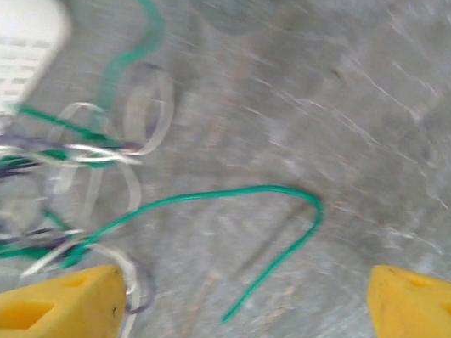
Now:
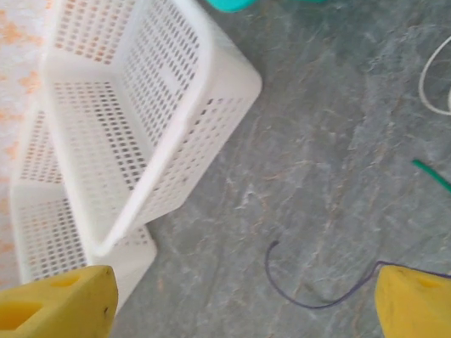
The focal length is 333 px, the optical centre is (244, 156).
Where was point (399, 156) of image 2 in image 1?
[238, 137]
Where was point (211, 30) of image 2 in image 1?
out of view
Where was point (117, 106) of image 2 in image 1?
out of view
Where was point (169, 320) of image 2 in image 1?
out of view
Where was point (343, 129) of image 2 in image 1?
[172, 96]
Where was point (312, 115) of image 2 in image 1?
[134, 74]
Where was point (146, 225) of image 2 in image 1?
out of view
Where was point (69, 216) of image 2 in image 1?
out of view
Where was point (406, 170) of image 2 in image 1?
[246, 156]
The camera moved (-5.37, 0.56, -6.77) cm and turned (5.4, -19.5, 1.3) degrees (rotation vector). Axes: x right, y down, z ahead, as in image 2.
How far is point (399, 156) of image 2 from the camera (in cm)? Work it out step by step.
In image 1: (238, 137)
Lens distortion: small
Corrected for the turn = (238, 137) rotated by (-5.4, 19.5, -1.3) degrees = (355, 167)
Disparity in x = 355 − 399 = -44 px
Pixels from centre = 355 − 244 = 111 px
Depth = (focal length × move right − pixels from centre × move ahead) ÷ disparity = (333 × (-5.37) − 111 × (-6.77)) ÷ (-44) = (-1788.21 − (-751.47)) ÷ (-44) = -1036.74 ÷ (-44) = 23.6 cm
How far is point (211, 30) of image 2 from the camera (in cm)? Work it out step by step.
In image 1: out of view, so can't triangulate
Depth ≈ 21.7 cm
